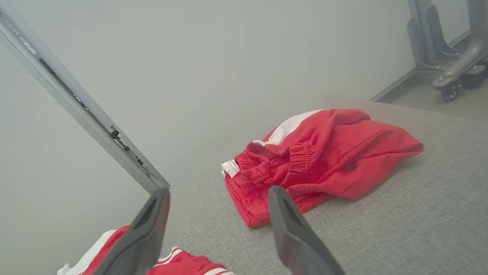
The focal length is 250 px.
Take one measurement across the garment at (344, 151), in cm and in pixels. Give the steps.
Actual size ~ 20.5 cm
Opposite edges: (226, 184), (409, 134)
Apparent size = sqrt((409 - 226)**2 + (184 - 134)**2) = 190 px
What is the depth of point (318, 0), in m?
0.69
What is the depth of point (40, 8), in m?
0.57
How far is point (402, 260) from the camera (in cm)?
15.4
